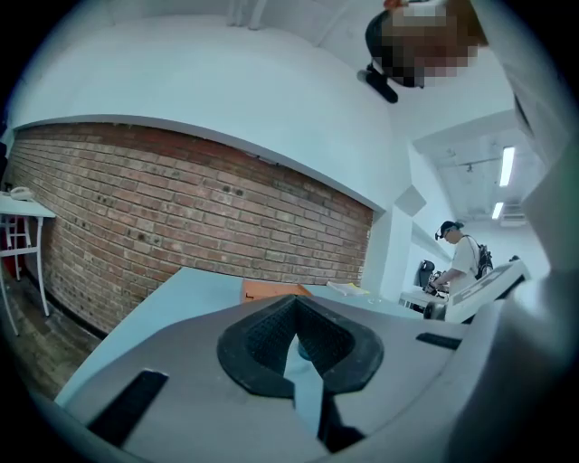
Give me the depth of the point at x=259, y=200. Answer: About 721 millimeters from the camera.
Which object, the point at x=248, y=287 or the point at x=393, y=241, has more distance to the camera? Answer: Probably the point at x=393, y=241.
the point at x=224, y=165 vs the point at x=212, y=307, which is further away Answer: The farther one is the point at x=224, y=165.
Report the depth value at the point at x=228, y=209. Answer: Roughly 661 millimeters.
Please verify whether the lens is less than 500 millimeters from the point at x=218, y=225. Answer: No.
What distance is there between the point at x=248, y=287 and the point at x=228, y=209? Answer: Close to 425 millimeters.
